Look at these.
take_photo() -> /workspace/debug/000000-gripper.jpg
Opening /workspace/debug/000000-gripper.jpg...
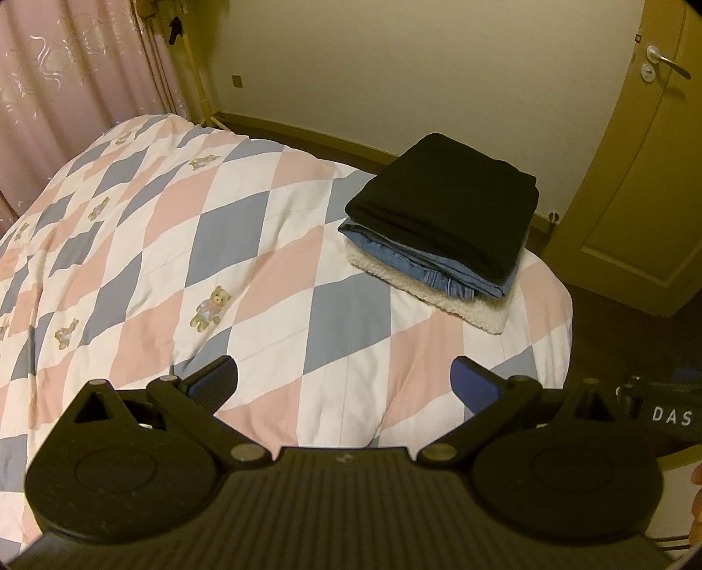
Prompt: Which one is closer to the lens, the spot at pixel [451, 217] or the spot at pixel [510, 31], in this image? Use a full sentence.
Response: Of the spot at pixel [451, 217] and the spot at pixel [510, 31], nearest the camera position is the spot at pixel [451, 217].

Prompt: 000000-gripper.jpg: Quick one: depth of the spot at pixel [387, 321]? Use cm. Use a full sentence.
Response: From where the picture was taken, the spot at pixel [387, 321] is about 46.9 cm away.

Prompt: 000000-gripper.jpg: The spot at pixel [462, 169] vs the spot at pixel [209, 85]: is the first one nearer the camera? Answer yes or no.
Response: Yes

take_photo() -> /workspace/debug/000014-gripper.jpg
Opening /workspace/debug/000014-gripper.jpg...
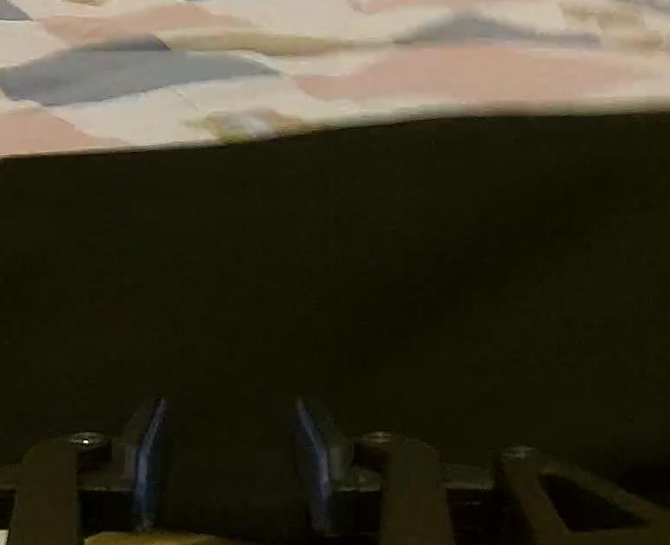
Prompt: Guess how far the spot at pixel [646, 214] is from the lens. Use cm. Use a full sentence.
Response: The distance from the camera to the spot at pixel [646, 214] comes out to 20.7 cm.

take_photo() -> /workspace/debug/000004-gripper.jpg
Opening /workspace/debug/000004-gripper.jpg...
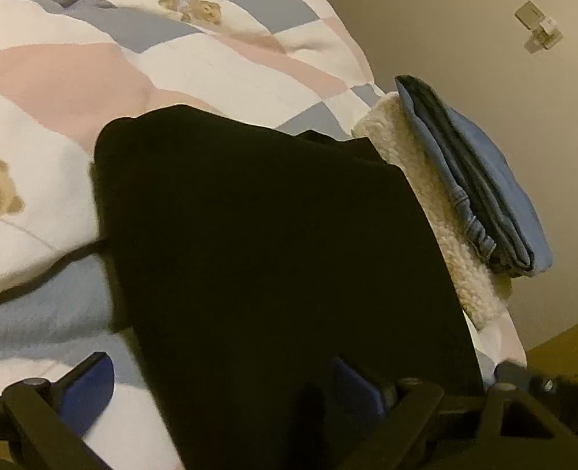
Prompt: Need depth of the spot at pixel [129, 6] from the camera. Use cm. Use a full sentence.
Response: The distance from the camera to the spot at pixel [129, 6] comes out to 34.1 cm.

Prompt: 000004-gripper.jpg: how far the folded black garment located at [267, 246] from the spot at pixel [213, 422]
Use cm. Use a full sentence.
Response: Measured in 3D, the distance from the folded black garment located at [267, 246] to the spot at pixel [213, 422] is 8.0 cm.

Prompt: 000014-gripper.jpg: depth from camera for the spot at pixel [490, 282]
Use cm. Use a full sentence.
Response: Seen from the camera, the spot at pixel [490, 282] lies at a depth of 18.7 cm.

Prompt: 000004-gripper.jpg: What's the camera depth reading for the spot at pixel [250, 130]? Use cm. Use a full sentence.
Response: The distance between the lens and the spot at pixel [250, 130] is 21.1 cm.

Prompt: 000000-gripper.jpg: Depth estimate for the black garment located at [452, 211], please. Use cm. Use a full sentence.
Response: The estimated depth of the black garment located at [452, 211] from the camera is 40.5 cm.

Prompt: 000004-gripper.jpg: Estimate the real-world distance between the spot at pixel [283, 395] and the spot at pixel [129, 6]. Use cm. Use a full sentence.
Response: The real-world distance between the spot at pixel [283, 395] and the spot at pixel [129, 6] is approximately 36.1 cm.

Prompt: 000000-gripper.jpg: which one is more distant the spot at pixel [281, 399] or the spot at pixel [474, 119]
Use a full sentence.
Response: Seen from the camera, of the spot at pixel [281, 399] and the spot at pixel [474, 119] the further one is the spot at pixel [474, 119].

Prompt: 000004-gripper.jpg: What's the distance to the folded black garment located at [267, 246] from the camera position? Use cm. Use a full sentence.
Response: The folded black garment located at [267, 246] appears at a camera distance of 18.9 cm.

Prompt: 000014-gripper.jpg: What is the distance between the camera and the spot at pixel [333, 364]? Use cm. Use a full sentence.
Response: The camera is separated from the spot at pixel [333, 364] by 16.4 cm.

